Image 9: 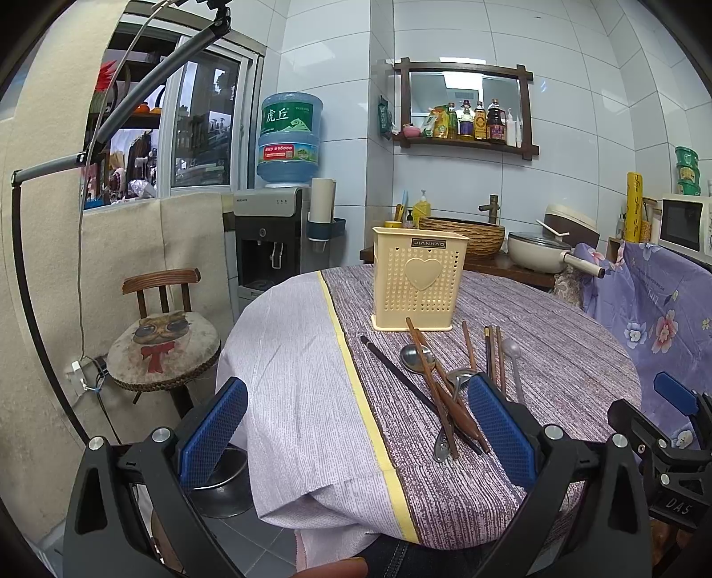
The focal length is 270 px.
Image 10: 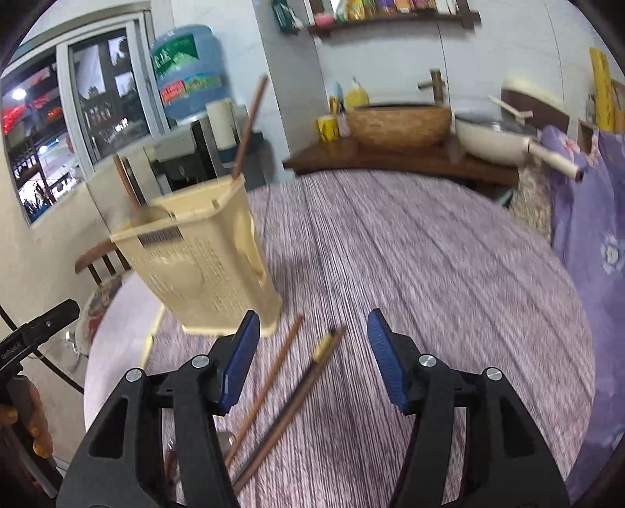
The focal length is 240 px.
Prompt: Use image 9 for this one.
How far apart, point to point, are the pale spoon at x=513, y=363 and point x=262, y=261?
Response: 98.5 cm

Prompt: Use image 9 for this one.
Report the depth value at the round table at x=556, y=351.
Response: 35.8 cm

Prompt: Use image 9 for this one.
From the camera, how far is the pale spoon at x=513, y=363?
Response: 32.7 cm

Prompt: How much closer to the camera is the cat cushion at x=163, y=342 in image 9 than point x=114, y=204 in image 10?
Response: 17.3 cm

